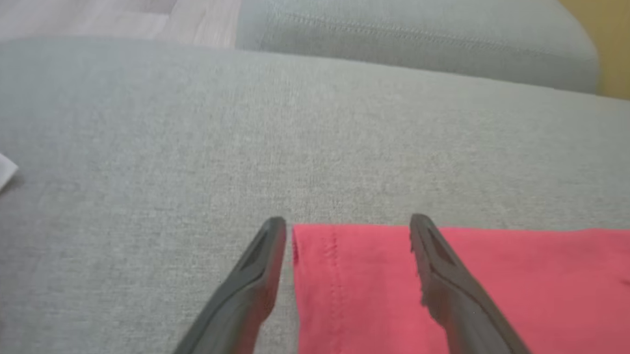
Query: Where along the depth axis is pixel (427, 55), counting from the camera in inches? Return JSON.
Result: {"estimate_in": 16.5}
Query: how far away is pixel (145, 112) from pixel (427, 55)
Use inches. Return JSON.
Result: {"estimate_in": 13.9}
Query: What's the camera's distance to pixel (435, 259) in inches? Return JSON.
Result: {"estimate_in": 3.2}
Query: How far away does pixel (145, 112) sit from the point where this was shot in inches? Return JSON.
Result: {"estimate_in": 8.0}
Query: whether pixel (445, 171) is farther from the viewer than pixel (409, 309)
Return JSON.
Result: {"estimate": true}
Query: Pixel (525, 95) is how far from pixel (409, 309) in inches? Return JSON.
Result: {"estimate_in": 9.4}
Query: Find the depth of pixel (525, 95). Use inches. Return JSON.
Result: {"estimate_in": 10.4}
